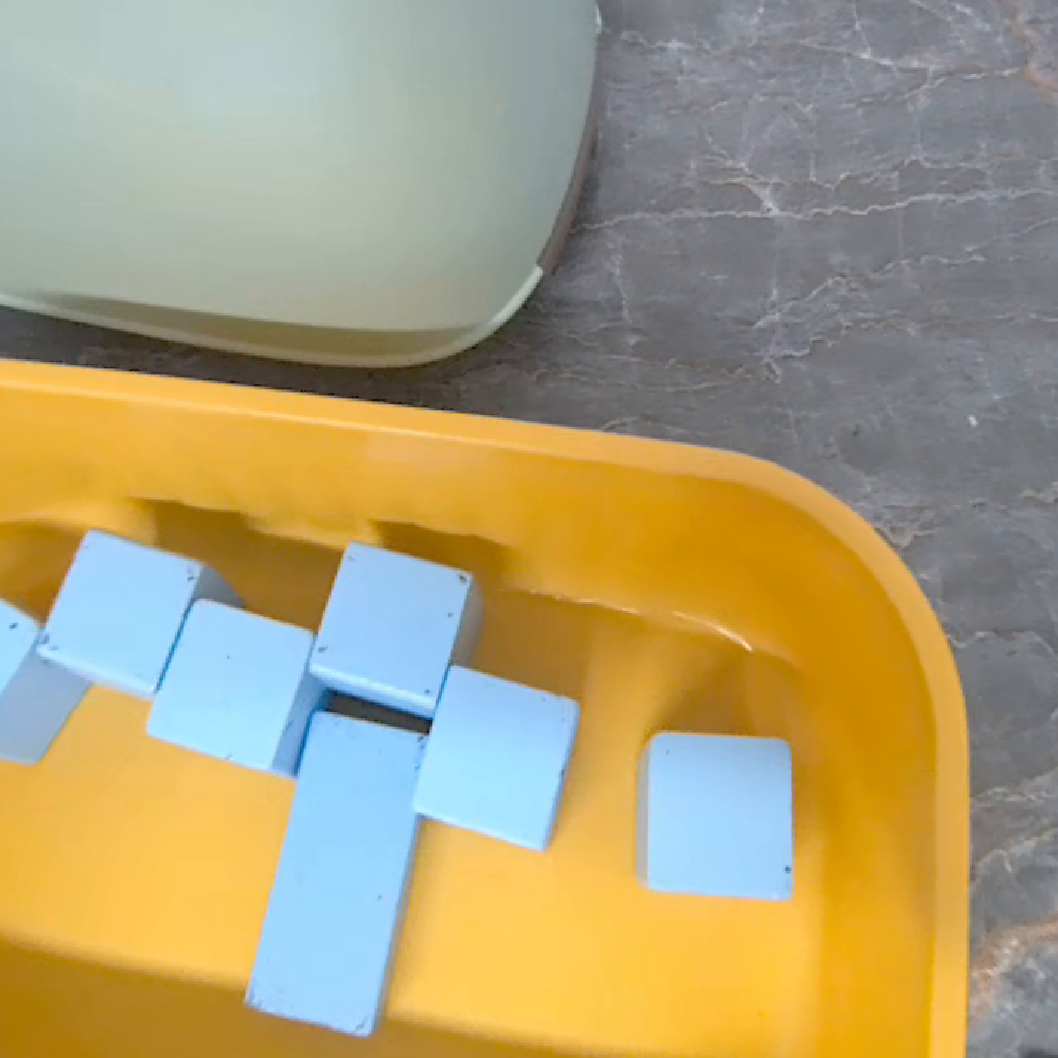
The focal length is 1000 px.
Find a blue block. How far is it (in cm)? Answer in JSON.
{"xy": [352, 822], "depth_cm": 22.3}
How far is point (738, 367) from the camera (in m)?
0.27
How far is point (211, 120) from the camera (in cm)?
17.7
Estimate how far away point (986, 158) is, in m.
0.28
